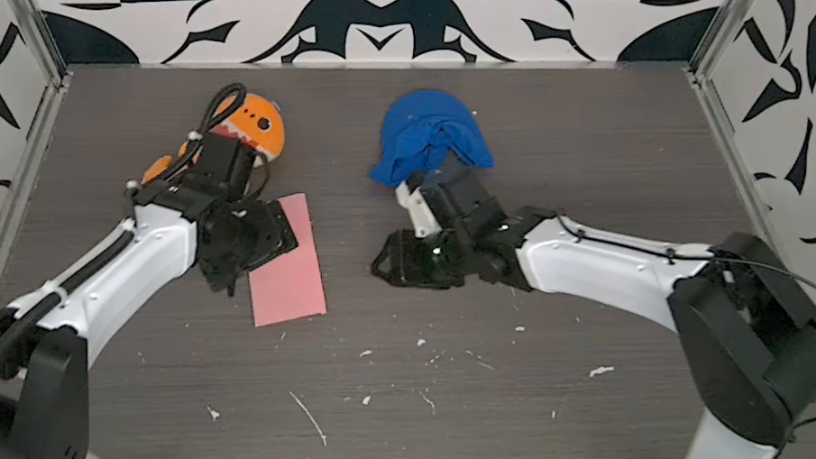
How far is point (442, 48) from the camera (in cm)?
126.0
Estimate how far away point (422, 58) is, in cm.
128.5
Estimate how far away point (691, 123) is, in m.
1.214
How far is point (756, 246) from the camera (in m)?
0.520
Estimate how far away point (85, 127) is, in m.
1.185
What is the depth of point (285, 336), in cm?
91.9
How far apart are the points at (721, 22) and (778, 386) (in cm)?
87.4
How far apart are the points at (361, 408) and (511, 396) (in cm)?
19.3
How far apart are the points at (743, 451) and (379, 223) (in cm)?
56.6
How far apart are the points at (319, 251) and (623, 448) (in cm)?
46.4
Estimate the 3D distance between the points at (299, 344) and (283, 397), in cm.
7.1
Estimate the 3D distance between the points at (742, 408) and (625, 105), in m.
0.818
